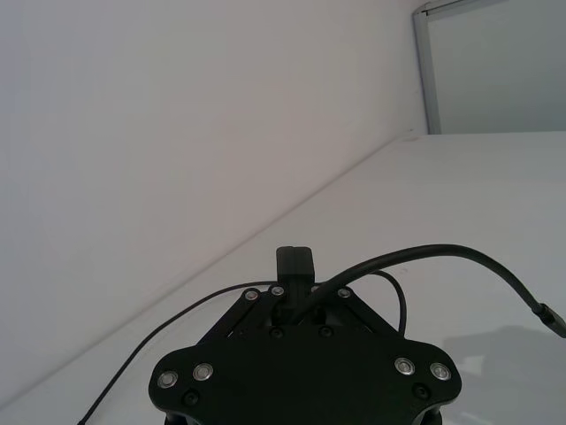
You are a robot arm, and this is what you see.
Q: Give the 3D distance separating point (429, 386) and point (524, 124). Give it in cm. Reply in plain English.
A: Measured point to point, point (429, 386) and point (524, 124) are 84.0 cm apart.
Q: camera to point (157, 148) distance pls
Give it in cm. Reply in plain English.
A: Relative to the camera, point (157, 148) sits at a depth of 42.1 cm.
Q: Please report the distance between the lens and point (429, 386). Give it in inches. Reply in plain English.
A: The estimated depth of point (429, 386) from the camera is 3.9 in.
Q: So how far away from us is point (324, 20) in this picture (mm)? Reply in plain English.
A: The camera sees point (324, 20) at a depth of 609 mm.
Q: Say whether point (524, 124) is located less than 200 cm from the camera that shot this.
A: yes
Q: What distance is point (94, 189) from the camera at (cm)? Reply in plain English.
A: Measured from the camera, point (94, 189) is 37.9 cm away.
